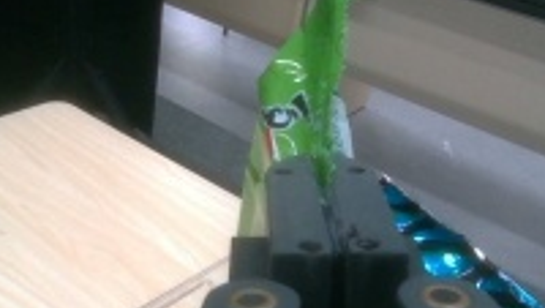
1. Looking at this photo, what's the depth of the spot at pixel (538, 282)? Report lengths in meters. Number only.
1.6
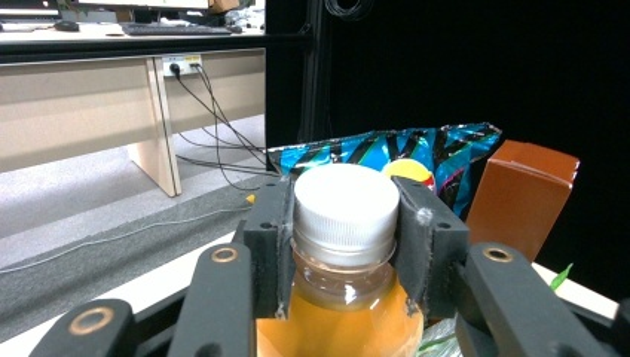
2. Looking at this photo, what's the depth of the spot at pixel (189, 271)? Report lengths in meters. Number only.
0.4
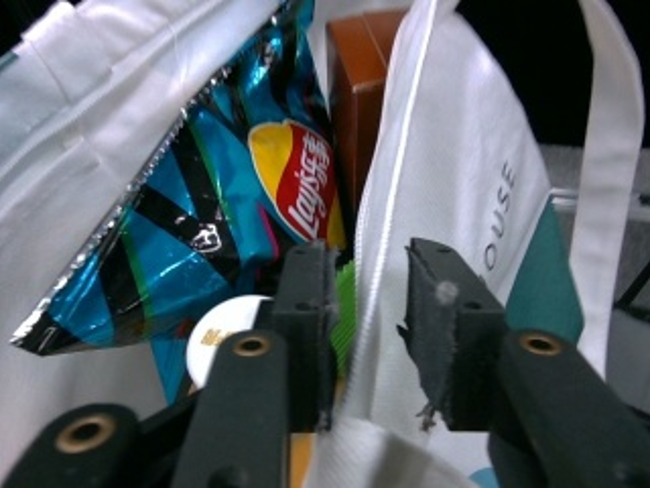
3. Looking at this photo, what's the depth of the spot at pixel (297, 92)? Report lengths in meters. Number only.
0.2
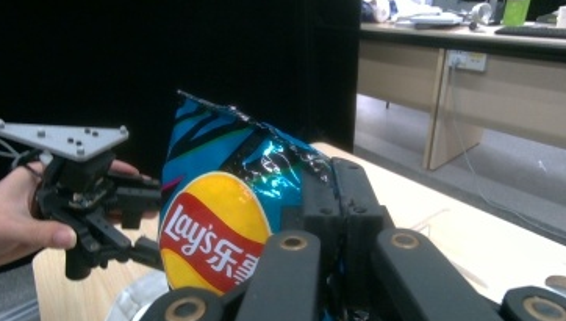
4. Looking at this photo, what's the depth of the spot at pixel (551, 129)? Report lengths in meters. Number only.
1.4
